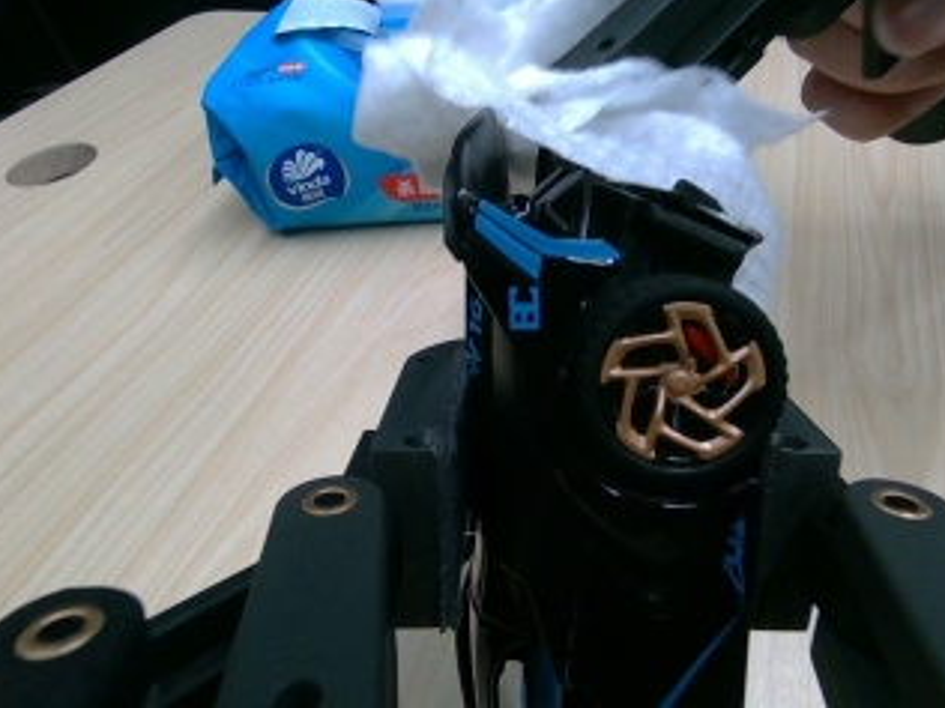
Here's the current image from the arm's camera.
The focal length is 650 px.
How wide is the wheel @ [677, 362] where the fingers would close on it?
(a) 4.9 centimetres (b) 10.1 centimetres (c) 2.4 centimetres (d) 1.2 centimetres
=> (c) 2.4 centimetres
Next, the distance between the wipe @ [656, 123] and the wheel @ [677, 362].
(a) 0.7 centimetres (b) 3.1 centimetres (c) 0.3 centimetres (d) 1.5 centimetres
=> (b) 3.1 centimetres
Depth estimate for the wipe @ [656, 123], please.
(a) 8.0 centimetres (b) 14.5 centimetres
=> (a) 8.0 centimetres
